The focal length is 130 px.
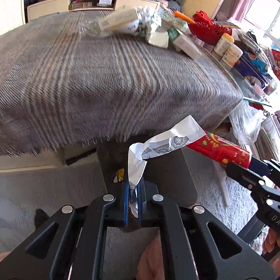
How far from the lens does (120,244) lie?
13.90 inches

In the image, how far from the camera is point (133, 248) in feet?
1.167

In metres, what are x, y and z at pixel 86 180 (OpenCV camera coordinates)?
(-0.182, 0.139, 0.412)

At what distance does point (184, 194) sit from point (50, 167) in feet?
1.370

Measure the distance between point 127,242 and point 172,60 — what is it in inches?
20.91

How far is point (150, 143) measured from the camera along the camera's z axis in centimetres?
10.4

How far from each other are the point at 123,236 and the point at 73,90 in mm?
460

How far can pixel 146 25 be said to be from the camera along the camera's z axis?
6.74 inches

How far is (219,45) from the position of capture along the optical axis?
335 millimetres

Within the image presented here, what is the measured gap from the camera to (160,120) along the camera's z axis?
9.35 inches

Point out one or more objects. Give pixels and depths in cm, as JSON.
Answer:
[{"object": "dark bin", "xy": [187, 172], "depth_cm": 28.8}, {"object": "crumpled white paper strip", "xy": [163, 142], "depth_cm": 10.3}]

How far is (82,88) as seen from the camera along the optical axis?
126mm

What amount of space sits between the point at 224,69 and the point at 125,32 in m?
0.259

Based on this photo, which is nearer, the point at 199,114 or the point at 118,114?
the point at 118,114

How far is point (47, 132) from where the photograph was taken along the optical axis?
162 mm

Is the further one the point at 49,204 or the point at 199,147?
the point at 49,204

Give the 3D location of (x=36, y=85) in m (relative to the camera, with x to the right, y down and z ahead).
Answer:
(-0.118, -0.063, 0.108)
